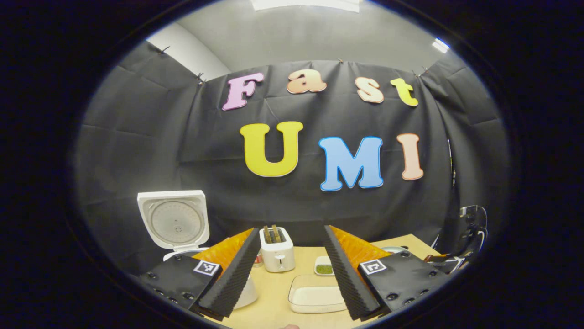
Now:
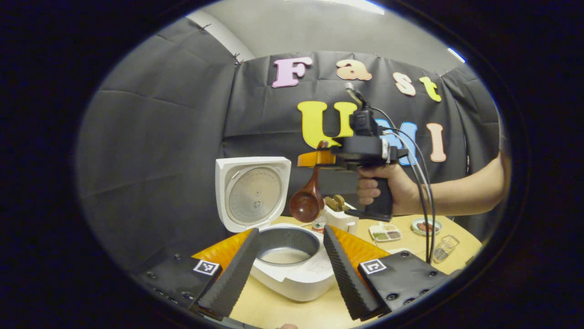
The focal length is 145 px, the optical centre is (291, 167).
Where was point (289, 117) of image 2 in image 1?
[234, 142]
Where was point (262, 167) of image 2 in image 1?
[174, 201]
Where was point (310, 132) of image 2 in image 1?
[251, 158]
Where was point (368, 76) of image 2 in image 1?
[323, 86]
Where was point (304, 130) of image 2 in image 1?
[246, 156]
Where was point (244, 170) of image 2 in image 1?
[157, 203]
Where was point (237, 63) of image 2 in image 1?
[201, 84]
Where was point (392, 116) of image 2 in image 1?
[349, 131]
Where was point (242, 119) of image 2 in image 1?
[195, 144]
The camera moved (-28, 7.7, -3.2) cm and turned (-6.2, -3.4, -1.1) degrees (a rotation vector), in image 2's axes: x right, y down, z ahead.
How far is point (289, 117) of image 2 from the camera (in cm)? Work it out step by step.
In image 1: (234, 142)
Lens distortion: too large to triangulate
Depth by eye ≈ 82.6 cm
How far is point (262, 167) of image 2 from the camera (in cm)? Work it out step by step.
In image 1: (174, 201)
Lens distortion: too large to triangulate
Depth by eye ≈ 40.6 cm
